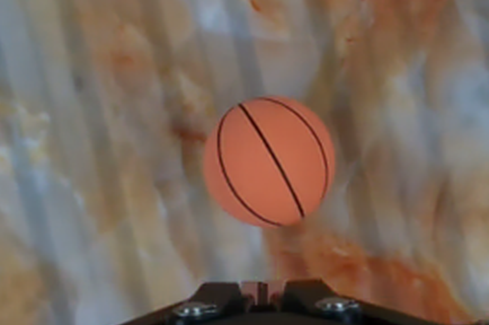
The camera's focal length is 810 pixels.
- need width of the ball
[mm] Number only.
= 57
